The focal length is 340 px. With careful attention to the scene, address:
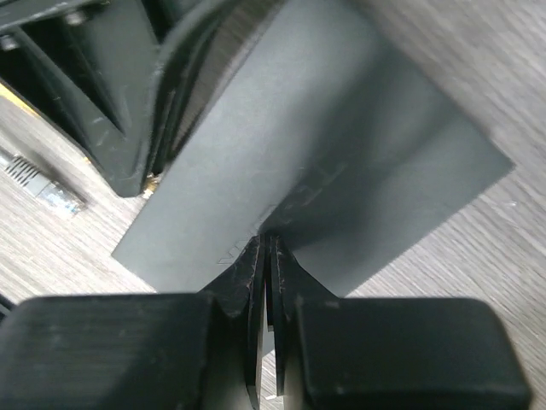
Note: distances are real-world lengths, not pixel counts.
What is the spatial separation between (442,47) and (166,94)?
10.6 cm

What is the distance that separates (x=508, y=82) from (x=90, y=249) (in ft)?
0.785

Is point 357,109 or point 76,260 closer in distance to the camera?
point 357,109

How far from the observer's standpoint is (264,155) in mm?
137

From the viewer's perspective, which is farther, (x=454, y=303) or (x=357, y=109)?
(x=357, y=109)

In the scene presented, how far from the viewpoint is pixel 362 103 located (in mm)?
120

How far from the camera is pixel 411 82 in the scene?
11.5 cm

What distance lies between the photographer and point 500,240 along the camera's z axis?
15.4cm

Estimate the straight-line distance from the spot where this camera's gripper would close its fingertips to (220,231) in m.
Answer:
0.024

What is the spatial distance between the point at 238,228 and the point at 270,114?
0.054 meters

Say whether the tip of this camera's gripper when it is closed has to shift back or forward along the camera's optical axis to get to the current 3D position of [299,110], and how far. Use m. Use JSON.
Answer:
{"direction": "back", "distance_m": 0.022}

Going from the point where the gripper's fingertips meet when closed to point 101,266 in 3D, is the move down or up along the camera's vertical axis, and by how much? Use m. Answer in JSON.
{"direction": "down", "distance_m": 0.023}

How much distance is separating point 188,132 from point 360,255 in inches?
3.98

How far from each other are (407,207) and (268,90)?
0.233 ft

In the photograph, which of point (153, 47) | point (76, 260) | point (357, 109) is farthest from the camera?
point (76, 260)

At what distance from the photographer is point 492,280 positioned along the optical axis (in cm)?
16.3

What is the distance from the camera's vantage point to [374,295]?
0.188m

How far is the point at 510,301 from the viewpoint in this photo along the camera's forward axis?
0.165 metres

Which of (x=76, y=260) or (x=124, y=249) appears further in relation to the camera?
(x=76, y=260)

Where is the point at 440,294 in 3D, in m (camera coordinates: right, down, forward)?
(0.087, 0.047, 0.173)

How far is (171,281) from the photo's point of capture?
17.4 centimetres

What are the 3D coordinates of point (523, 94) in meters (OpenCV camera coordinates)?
(0.097, -0.043, 0.129)

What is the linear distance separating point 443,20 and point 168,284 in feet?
0.560

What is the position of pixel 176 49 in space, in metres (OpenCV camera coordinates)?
(-0.028, -0.044, 0.094)

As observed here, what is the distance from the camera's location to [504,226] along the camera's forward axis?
0.151m

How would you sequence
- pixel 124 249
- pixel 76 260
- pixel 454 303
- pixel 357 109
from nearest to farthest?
pixel 454 303 < pixel 357 109 < pixel 124 249 < pixel 76 260

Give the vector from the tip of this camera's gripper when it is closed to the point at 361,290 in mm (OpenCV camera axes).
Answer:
(50, 29, 34)
